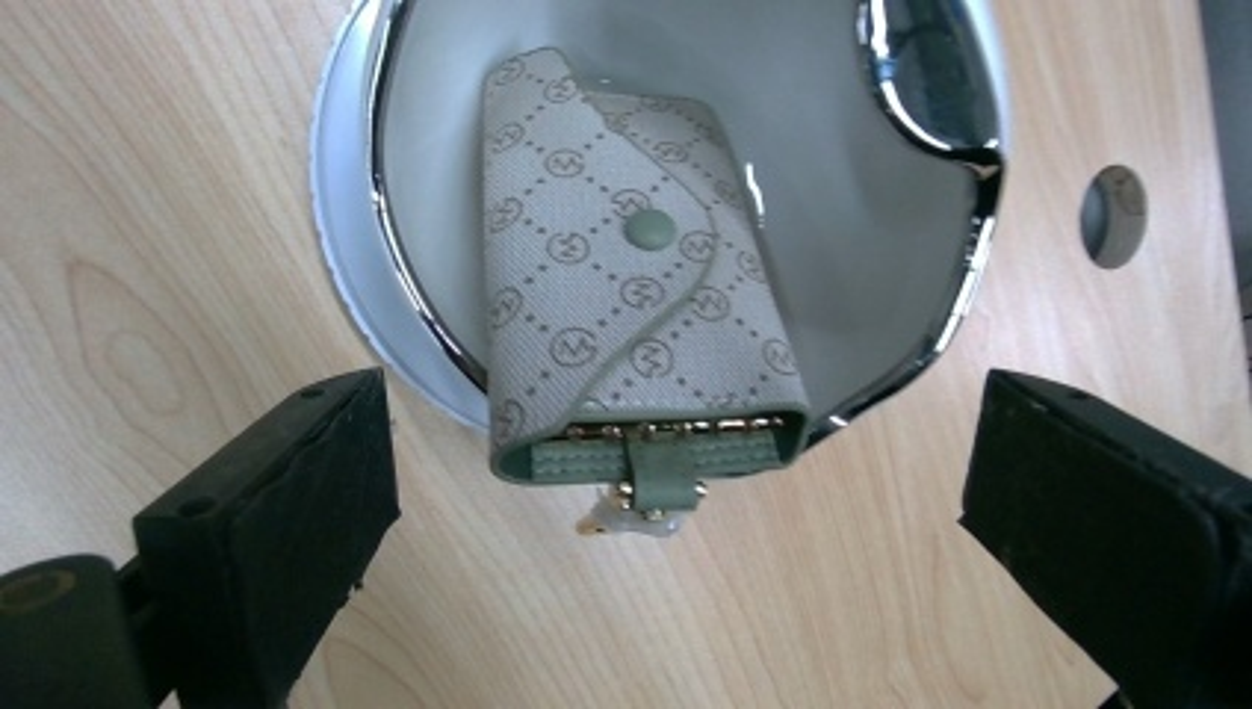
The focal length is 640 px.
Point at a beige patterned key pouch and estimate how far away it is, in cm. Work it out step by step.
Position in the image: (636, 296)
Edge pixels: (489, 295), (769, 288)
Size in pixels = sqrt((769 - 489)^2 + (295 - 288)^2) = 280 px
Actual size ≈ 5.9 cm
Distance = focal length * actual size / size in pixels = 640 * 5.9 / 280 = 13.5 cm
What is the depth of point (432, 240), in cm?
13.6
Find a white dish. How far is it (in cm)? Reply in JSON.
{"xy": [884, 193], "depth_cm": 14.8}
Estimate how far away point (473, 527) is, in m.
0.207
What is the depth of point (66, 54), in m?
0.157
